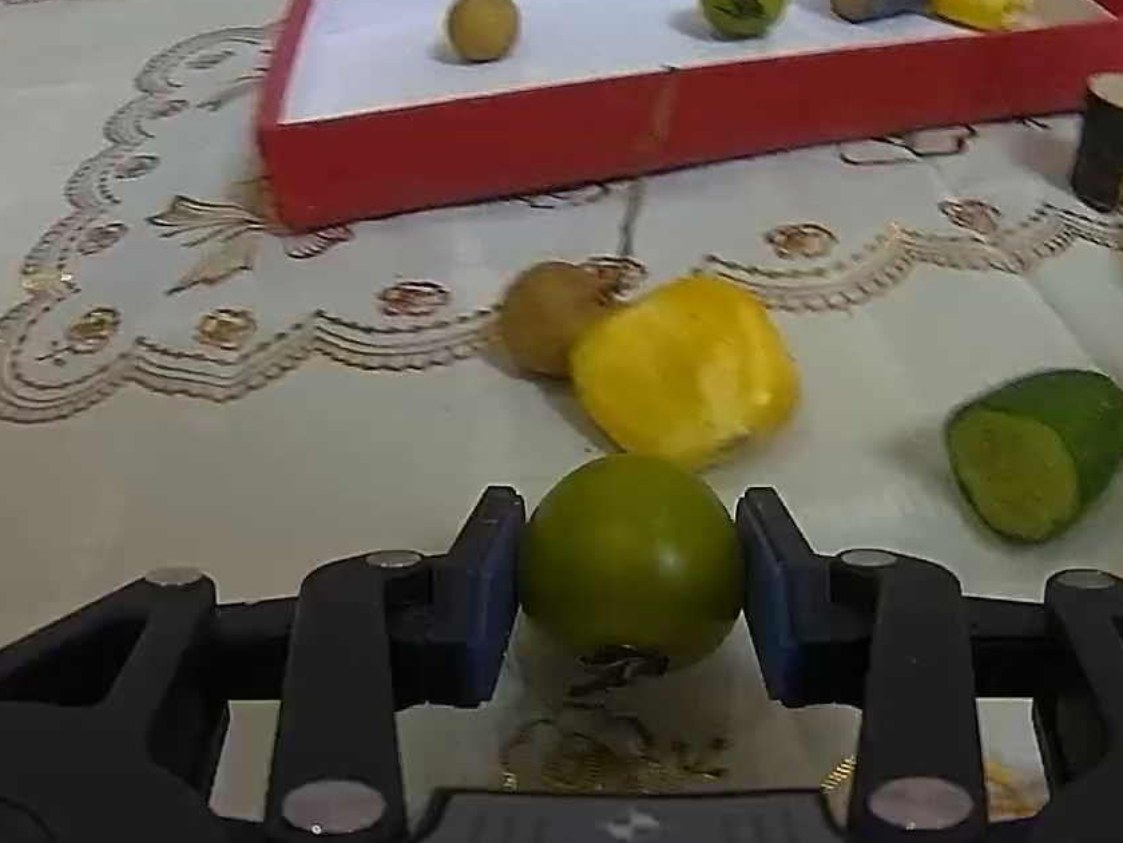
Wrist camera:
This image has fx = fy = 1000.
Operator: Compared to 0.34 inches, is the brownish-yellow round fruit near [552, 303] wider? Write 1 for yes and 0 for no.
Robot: 1
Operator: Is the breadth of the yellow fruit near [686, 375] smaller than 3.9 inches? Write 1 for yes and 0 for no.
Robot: 1
